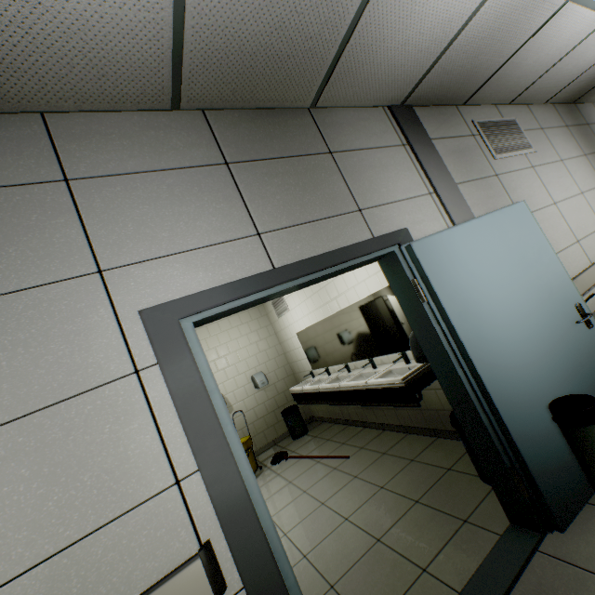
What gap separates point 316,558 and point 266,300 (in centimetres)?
240

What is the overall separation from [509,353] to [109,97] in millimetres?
2882

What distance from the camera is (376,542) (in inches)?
96.3

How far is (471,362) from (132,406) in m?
1.98

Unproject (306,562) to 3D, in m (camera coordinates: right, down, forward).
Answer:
(0.08, 2.30, 2.58)

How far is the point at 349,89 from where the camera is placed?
221 cm

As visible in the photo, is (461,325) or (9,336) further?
(461,325)

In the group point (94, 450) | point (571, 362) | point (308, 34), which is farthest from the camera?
point (571, 362)

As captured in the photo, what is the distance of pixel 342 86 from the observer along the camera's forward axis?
216 centimetres

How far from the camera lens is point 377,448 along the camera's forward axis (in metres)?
4.01

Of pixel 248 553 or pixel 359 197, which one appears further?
pixel 359 197

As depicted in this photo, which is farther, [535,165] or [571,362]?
[535,165]

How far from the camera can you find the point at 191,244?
61.5 inches

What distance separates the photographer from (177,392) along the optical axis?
4.29 feet

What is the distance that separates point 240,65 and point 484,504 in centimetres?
349

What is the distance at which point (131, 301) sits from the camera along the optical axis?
1.37 meters

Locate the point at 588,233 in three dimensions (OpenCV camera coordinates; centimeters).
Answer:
(340, -74, 347)

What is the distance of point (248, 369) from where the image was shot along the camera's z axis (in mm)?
6445

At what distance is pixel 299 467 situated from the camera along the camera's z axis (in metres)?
4.55

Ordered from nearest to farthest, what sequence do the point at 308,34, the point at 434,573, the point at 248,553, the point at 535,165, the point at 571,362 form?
the point at 248,553 → the point at 308,34 → the point at 434,573 → the point at 571,362 → the point at 535,165

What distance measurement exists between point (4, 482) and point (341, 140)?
8.53ft

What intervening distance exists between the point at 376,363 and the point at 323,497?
1.76 metres

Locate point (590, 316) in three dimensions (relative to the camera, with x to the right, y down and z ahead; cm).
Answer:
(232, 15, 235)
